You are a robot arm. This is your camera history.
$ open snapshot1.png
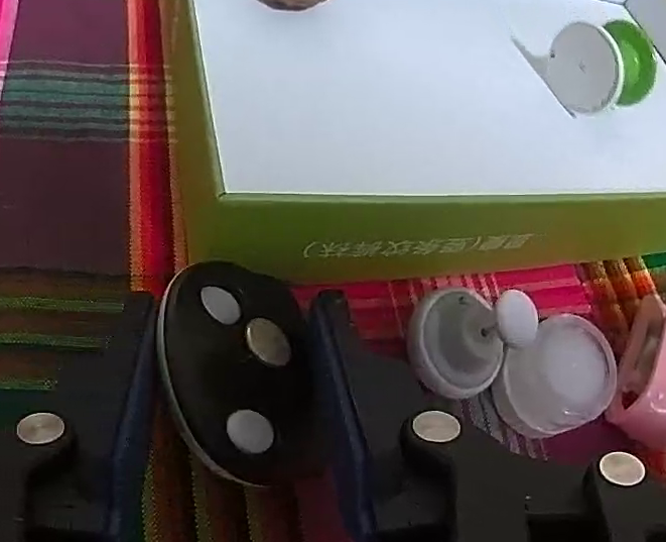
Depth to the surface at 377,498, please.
About 78 mm.
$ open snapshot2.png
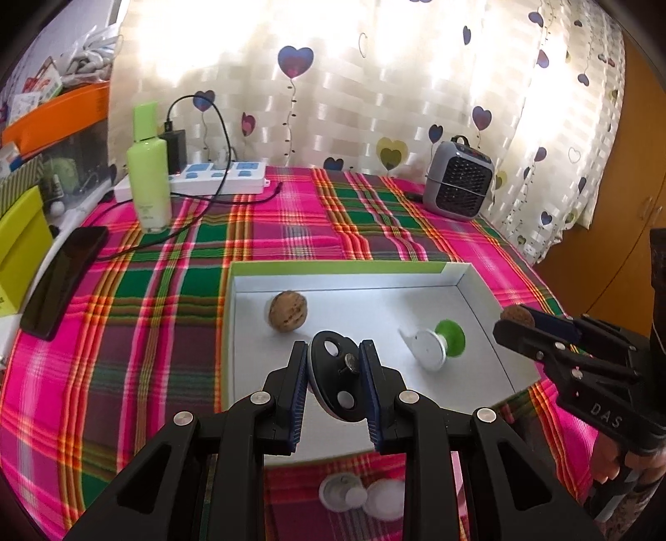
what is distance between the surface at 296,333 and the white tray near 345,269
Roughly 69 mm in a straight line.
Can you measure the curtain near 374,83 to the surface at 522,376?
530 mm
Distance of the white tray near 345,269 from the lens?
Estimated at 219 mm.
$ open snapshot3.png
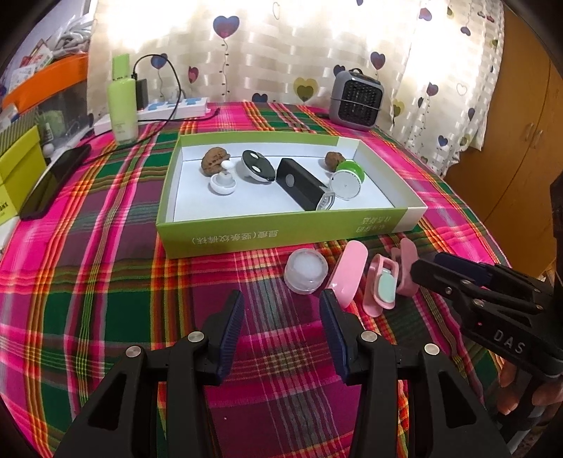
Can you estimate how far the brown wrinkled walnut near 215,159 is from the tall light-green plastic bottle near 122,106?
approx 211 mm
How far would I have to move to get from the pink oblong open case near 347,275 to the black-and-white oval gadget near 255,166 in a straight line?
Just about 138 mm.
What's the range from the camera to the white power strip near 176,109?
I'd estimate 325 mm.
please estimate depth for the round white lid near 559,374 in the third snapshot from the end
Looks like 135 mm.
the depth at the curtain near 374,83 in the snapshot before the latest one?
The curtain near 374,83 in the snapshot before the latest one sits about 387 mm away.
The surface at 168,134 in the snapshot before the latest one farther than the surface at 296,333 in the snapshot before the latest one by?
75 mm farther.
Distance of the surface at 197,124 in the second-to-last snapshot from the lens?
It's 379 mm away.
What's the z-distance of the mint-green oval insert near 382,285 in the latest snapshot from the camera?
Looks like 131 mm.
